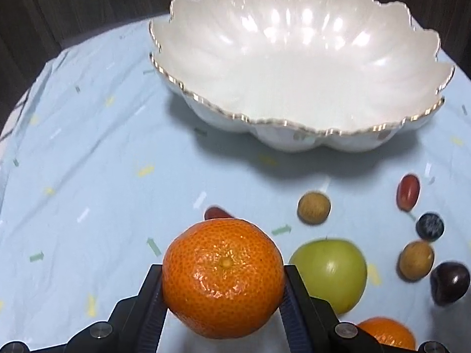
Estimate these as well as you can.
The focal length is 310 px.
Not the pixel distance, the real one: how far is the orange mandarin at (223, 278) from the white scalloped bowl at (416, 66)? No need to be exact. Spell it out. Twenty-nine centimetres
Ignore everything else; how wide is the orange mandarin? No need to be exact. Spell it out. Four centimetres
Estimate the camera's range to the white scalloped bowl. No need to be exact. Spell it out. Twenty-five centimetres
